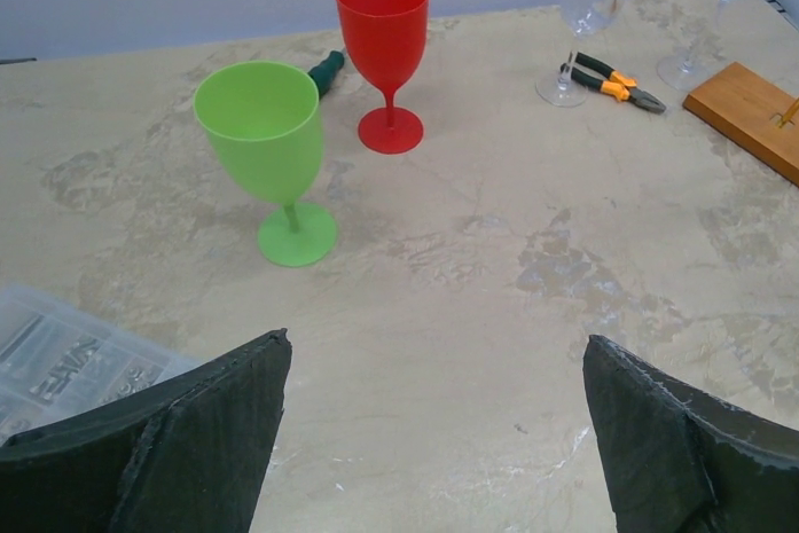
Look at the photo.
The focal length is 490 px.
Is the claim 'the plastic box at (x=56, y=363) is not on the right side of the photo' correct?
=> yes
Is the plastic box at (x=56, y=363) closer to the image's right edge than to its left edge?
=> no
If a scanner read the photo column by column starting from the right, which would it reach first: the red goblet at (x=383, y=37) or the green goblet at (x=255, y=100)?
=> the red goblet
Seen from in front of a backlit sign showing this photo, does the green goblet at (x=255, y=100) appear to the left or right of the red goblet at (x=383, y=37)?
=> left
